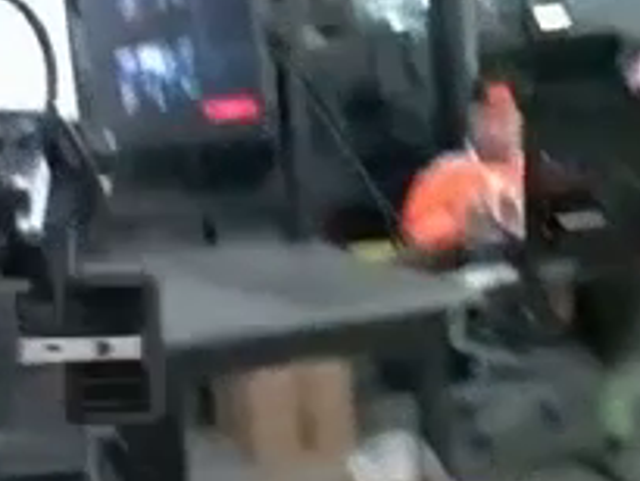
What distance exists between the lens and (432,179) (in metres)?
3.50

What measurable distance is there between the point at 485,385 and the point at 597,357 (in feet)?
1.20

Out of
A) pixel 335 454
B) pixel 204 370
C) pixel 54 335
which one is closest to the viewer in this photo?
pixel 54 335

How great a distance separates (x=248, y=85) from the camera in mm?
1084

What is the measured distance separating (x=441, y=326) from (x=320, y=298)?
145 mm

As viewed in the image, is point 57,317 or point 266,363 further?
point 266,363

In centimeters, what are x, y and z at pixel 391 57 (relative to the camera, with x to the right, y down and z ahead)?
(22.9, -63.2, 377.8)

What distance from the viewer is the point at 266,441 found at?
332.4 centimetres

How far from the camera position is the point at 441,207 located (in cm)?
339.6

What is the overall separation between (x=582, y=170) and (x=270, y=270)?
3.774 feet

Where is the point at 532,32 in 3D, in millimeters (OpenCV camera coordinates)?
(732, -733, 3982)

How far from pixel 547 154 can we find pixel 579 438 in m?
1.38

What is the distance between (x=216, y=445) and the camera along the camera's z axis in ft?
11.49

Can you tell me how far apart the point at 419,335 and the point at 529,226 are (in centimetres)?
128.0

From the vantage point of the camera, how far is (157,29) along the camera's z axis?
1.24 m

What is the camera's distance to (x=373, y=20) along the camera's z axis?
3.75 meters

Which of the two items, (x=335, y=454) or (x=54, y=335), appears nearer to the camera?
(x=54, y=335)

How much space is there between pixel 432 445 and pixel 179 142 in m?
1.69

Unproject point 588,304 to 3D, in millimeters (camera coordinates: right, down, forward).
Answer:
(732, 190, 3040)

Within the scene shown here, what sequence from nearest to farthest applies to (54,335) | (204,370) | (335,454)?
(54,335) < (204,370) < (335,454)

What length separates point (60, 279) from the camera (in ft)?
1.26

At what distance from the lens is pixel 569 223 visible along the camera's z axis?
2320 millimetres

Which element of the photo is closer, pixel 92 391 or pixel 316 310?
pixel 92 391
